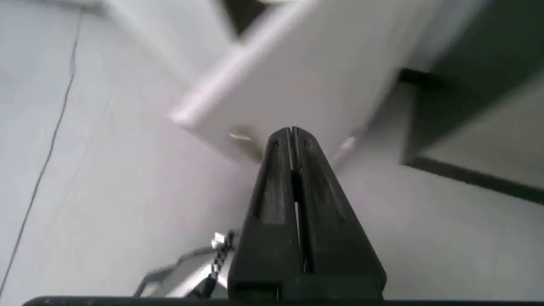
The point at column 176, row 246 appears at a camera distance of 1024 mm.
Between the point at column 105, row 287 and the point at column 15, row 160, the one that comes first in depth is the point at column 105, row 287.
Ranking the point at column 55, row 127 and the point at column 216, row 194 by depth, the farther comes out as the point at column 55, row 127.
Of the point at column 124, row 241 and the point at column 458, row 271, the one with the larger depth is the point at column 124, row 241.
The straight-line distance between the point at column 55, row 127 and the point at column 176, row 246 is 764 mm.
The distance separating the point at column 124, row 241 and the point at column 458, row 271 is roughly 1156 mm.
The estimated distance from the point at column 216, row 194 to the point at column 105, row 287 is 561 mm.
